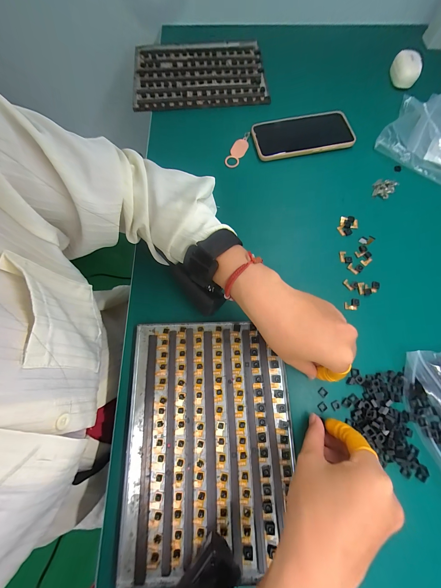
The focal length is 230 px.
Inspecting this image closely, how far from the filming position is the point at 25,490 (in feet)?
0.51

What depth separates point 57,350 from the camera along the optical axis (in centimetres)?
19.8

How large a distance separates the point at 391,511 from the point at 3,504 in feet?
0.84

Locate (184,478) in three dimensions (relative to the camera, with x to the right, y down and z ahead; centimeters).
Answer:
(-3.8, 19.6, 24.8)

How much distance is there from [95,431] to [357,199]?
485 millimetres

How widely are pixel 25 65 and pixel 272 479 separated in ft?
2.40

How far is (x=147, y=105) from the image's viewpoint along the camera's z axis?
410mm

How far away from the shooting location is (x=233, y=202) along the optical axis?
407 mm

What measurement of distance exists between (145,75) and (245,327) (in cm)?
50.9

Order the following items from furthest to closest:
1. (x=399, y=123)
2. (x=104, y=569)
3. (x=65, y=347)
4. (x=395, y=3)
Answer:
1. (x=395, y=3)
2. (x=399, y=123)
3. (x=104, y=569)
4. (x=65, y=347)

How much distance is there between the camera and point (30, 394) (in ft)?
0.56

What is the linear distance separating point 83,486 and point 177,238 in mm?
331

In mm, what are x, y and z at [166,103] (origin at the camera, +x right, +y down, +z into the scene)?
(-98, -342, 418)

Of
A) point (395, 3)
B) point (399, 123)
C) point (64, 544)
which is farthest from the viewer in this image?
point (64, 544)

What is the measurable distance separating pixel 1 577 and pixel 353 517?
26.4 cm

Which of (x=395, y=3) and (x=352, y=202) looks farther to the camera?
(x=395, y=3)

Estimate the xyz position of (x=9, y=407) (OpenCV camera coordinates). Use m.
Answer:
(-0.145, 0.078, 0.160)

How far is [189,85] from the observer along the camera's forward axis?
16.90 inches

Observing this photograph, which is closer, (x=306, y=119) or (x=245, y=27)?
(x=306, y=119)

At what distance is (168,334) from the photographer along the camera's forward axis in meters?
0.29

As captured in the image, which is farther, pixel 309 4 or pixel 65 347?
pixel 309 4

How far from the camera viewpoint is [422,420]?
0.26 metres

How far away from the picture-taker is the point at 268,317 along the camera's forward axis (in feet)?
0.70
